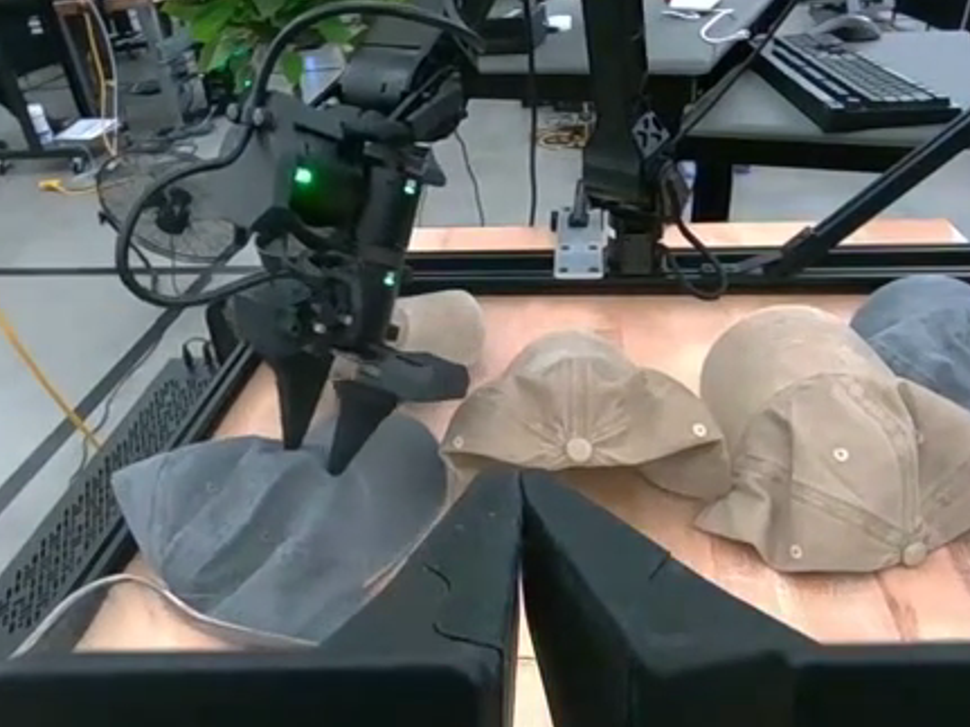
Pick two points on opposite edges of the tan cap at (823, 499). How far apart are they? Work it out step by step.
Real size ≈ 14.8 cm
Edges: (777, 569), (905, 380)
Apparent size = sqrt((905 - 777)^2 + (569 - 380)^2) = 228 px
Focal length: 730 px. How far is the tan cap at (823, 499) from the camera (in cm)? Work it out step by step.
Distance from the camera = focal length * real size / apparent size = 730 * 14.8 / 228 = 47.4 cm
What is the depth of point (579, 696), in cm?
7.2
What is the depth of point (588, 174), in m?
0.718
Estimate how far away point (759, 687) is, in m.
0.038
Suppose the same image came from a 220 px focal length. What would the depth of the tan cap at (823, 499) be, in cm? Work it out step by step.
Distance from the camera = focal length * real size / apparent size = 220 * 14.8 / 228 = 14.3 cm
